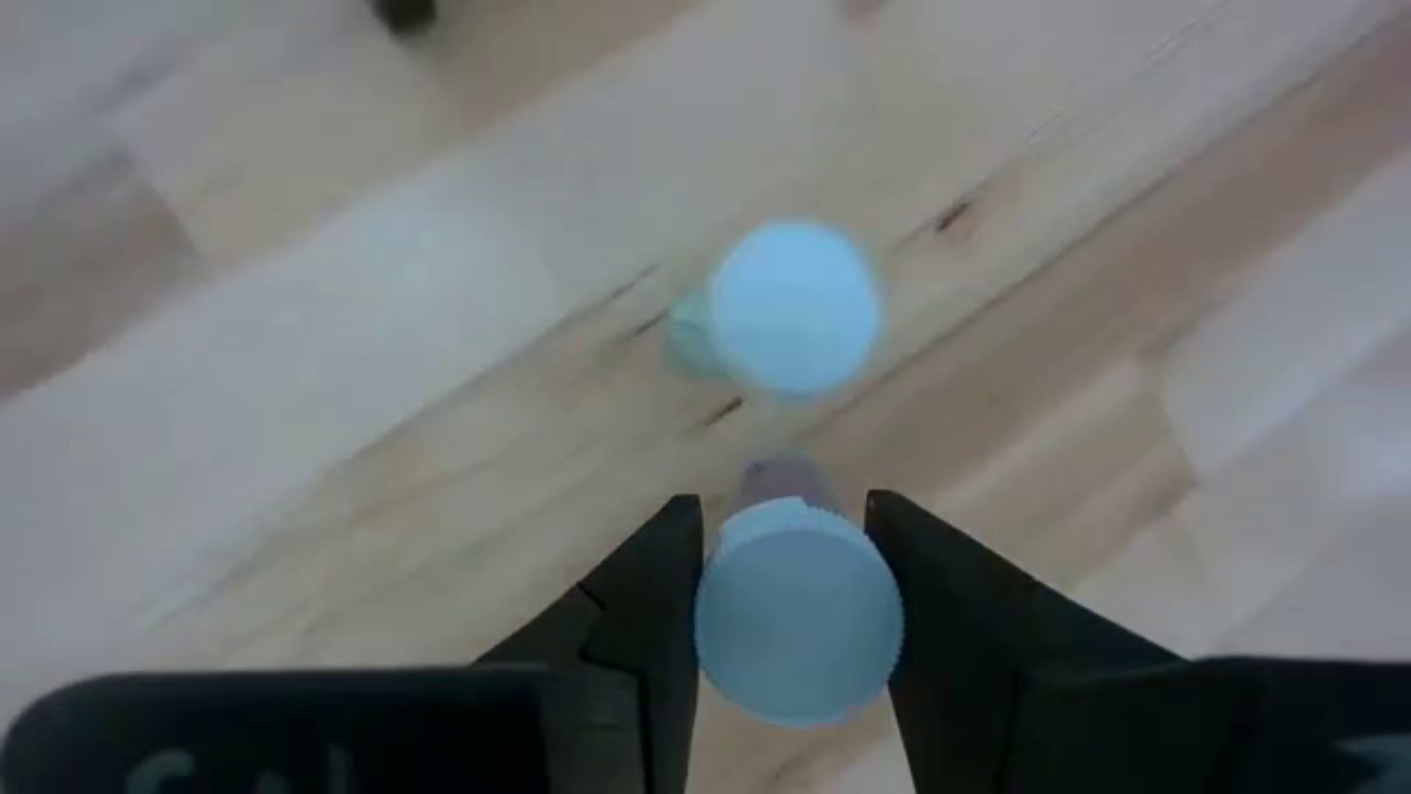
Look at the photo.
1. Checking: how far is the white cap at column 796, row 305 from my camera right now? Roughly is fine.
approx. 11 cm
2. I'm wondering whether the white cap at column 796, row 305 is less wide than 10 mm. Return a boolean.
false
